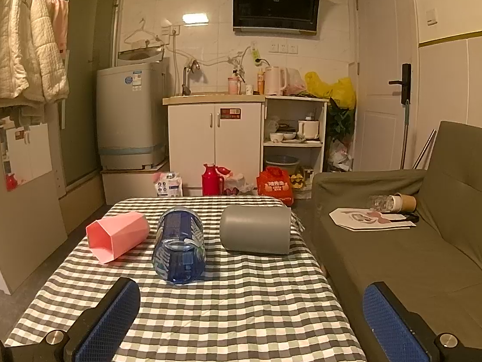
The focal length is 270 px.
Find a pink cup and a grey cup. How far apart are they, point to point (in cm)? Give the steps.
Pink cup: at (118, 229), depth ≈ 35.5 cm
Grey cup: at (256, 228), depth ≈ 37.7 cm
Difference in the image plane ≈ 20.1 cm
Depth difference = 37.7 - 35.5 = 2.2 cm
Total distance = sqrt(difference in the image plane^2 + depth difference^2) = sqrt(20.1^2 + 2.2^2) = 20.2 cm
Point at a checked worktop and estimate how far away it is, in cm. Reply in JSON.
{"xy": [210, 346], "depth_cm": 23.4}
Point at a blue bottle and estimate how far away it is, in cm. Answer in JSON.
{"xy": [179, 246], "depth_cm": 31.5}
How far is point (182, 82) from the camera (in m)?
2.102
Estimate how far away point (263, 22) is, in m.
1.878
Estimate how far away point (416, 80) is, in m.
1.193
